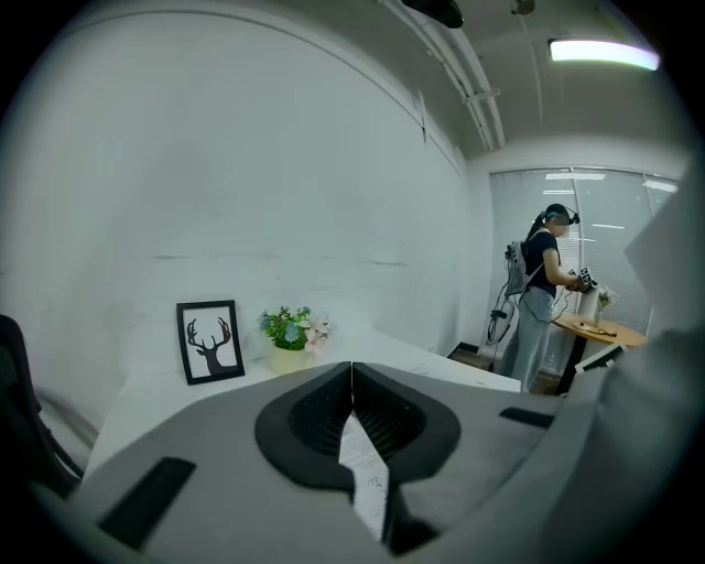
> From this vantage point, how far off is point (x=479, y=321)? (Unit: inches) Answer in a sentence.
The camera is 73.7 inches from point (x=479, y=321).
> Report the point-to-point distance between point (x=311, y=282) and point (x=310, y=132). (Unit: inches) Answer in a sentence.
The distance is about 21.5 inches.
> What's the depth to the pot near (x=289, y=358)? (Unit: inches) Tell me briefly.
Somewhere near 15.5 inches.
> How far does the camera sit from point (x=444, y=245)? (Unit: inches) Tell me briefly.
About 48.6 inches from the camera.
> Tell me how far it is between point (x=479, y=321) and point (x=263, y=331). (Unit: inches) Tell me briefly.
Approximately 96.5 inches.
> Quick one: depth of point (x=310, y=132)? (Unit: inches) Tell me briefly.
Estimated at 18.5 inches.
> Depth-wise, how much farther is point (x=457, y=313) than point (x=263, y=331)? (Unit: inches) Tell me briefly.
Around 48.4 inches deeper.
